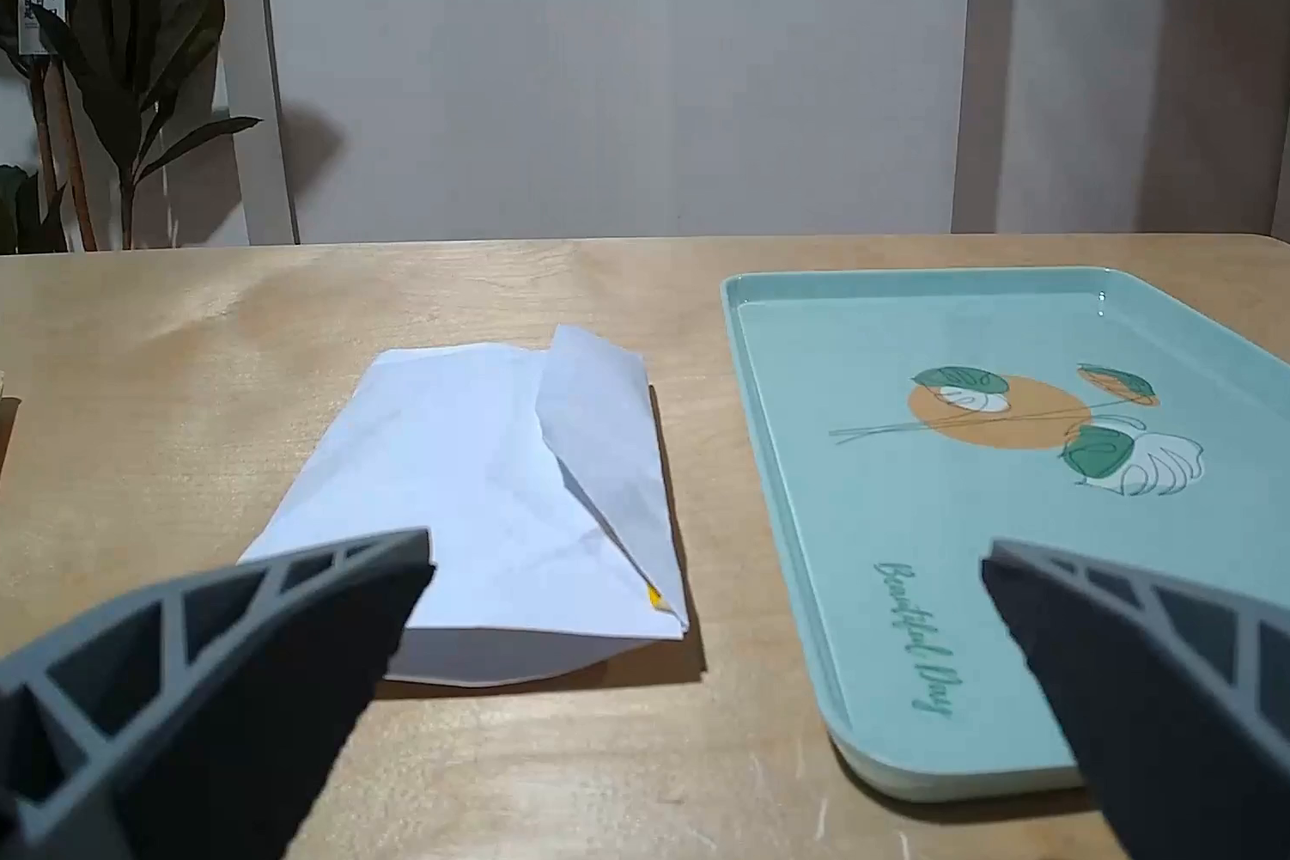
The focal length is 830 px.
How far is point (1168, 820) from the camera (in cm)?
7.3
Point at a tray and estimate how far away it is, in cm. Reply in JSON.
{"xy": [936, 415], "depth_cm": 33.6}
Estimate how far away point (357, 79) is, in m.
1.586
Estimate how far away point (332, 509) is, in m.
0.232
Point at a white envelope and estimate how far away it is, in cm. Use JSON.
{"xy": [516, 450], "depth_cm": 25.2}
